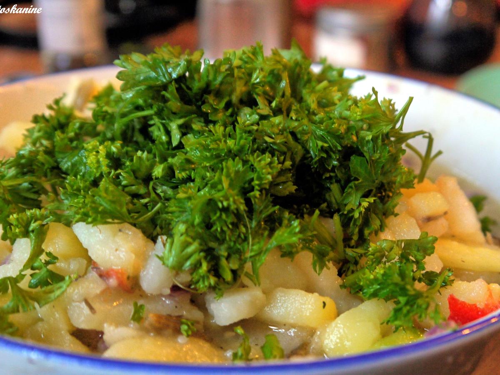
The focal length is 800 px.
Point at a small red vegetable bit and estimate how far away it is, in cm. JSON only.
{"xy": [114, 277], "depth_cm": 22.5}
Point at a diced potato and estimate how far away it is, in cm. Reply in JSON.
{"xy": [123, 308], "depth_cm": 22.4}
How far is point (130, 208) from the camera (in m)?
0.227
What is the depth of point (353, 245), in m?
0.237
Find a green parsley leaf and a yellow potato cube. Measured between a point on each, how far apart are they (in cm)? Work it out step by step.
Green parsley leaf: at (478, 209), depth ~ 30.9 cm
Yellow potato cube: at (165, 350), depth ~ 21.3 cm
Difference across the image ~ 11.6 cm
Depth difference = 30.9 - 21.3 = 9.6 cm
Straight-line distance = sqrt(difference across the image**2 + depth difference**2) = sqrt(11.6**2 + 9.6**2) = 15.1 cm
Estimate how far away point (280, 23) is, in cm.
56.6
